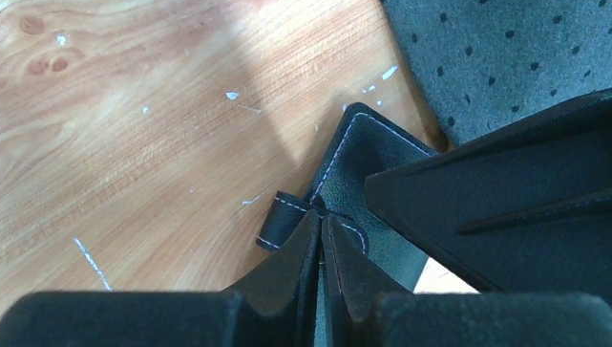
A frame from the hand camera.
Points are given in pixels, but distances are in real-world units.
Input: Tell me the distance between the spot at pixel column 31, row 195 and the spot at pixel column 57, row 273.
Output: 26 millimeters
Input: how far away is the spot at pixel column 570, row 173 from the camera in this shot
Output: 102 millimeters
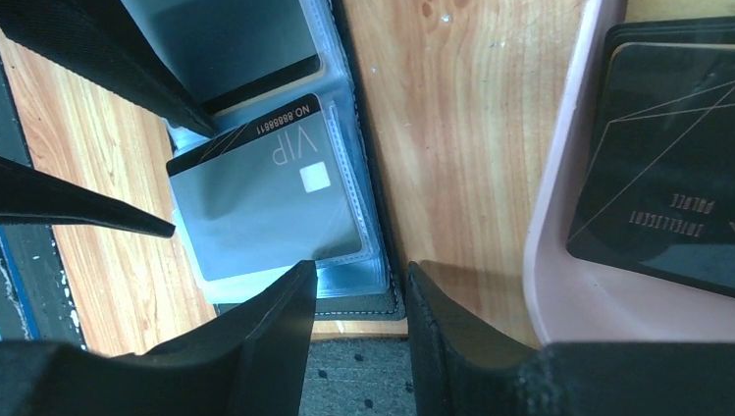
Input: Tell me the distance between the spot at pixel column 132, row 185 and the spot at pixel column 309, row 400.
Output: 142 millimeters
Input: how far away is the spot at pixel column 348, row 299 from the camera in this shot
Output: 160 millimeters
